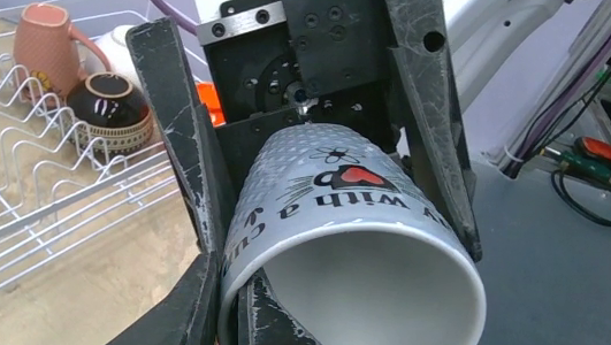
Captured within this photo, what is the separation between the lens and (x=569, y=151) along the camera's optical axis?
942 mm

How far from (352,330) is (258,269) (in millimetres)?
54

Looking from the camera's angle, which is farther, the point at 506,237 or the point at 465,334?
the point at 506,237

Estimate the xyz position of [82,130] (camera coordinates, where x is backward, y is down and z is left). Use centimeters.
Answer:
(-53.9, -4.8, 25.3)

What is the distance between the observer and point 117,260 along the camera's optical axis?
0.494m

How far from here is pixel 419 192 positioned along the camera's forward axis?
0.459ft

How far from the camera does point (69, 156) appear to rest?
0.572 m

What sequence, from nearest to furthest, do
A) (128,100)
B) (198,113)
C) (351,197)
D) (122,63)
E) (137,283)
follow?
(351,197)
(198,113)
(137,283)
(128,100)
(122,63)

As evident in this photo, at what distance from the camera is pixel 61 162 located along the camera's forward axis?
56.2 centimetres

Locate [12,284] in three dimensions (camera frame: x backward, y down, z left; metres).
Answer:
(-0.436, 0.105, 0.276)

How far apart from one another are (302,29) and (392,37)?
4.0cm

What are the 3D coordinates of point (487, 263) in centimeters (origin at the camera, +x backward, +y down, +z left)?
(-66.1, 11.8, -23.2)

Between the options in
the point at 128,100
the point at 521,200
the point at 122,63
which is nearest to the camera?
the point at 128,100

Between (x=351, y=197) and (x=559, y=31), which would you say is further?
(x=559, y=31)

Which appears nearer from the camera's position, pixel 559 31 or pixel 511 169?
pixel 559 31

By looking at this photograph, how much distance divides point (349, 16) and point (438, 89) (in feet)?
0.181

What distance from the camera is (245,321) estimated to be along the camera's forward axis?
9.5 centimetres

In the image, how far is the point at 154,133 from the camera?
2.046 feet

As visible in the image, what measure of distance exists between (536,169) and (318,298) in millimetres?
811

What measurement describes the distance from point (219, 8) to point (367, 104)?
7.9cm

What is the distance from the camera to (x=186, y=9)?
763 mm

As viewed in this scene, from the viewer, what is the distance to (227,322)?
0.304ft

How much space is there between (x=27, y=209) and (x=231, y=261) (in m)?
0.465
